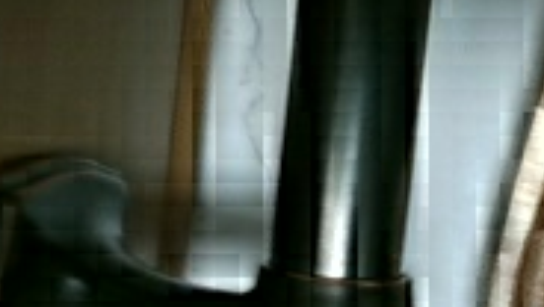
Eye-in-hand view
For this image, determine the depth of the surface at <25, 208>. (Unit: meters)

Estimated at 0.138 m.

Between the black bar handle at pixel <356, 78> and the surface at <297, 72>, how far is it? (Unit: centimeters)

Best guess: 1.0 cm.

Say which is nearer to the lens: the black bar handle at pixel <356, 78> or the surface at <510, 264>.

The black bar handle at pixel <356, 78> sits closer.

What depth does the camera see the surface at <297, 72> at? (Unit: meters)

About 0.142 m.

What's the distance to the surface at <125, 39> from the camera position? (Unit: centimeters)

17.7 cm.

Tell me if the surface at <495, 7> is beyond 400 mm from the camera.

Nope

